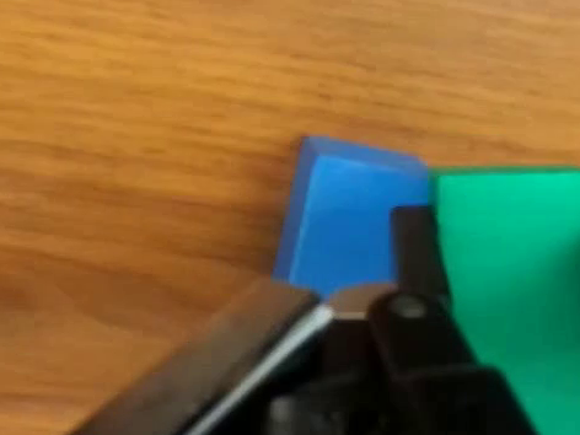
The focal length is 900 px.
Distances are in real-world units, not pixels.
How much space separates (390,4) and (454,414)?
0.446ft

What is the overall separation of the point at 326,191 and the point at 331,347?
6.1cm

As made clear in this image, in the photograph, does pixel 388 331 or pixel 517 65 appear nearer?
pixel 388 331

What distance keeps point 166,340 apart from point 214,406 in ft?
0.41

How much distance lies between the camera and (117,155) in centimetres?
21.7

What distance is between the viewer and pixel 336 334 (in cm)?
12.8

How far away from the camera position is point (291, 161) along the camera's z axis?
219mm

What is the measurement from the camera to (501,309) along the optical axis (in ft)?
0.53

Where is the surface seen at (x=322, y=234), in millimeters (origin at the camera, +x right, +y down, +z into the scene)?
(7, 3, 184)

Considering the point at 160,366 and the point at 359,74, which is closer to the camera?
the point at 160,366

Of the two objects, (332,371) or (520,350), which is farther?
(520,350)

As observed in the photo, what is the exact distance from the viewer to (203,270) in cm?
22.4

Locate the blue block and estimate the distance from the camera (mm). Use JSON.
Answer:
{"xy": [349, 215], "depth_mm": 184}

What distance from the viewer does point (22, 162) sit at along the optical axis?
0.22 meters

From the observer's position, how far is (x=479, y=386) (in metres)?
0.10

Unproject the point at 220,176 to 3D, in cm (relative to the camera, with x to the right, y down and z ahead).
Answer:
(-1.6, -1.0, 21.9)

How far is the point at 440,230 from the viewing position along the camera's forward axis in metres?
0.16
